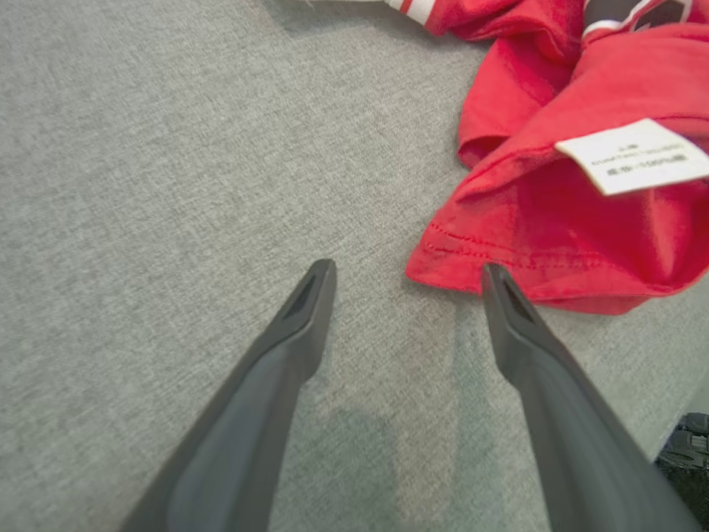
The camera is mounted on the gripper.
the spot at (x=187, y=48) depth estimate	14cm
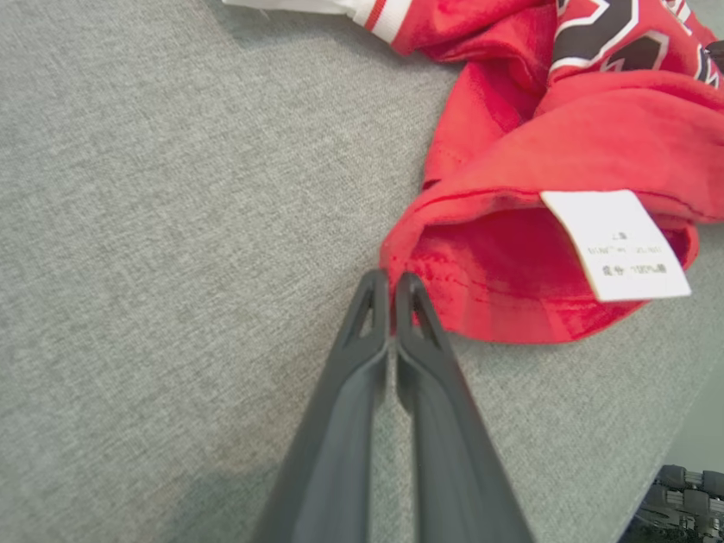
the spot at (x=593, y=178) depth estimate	11cm
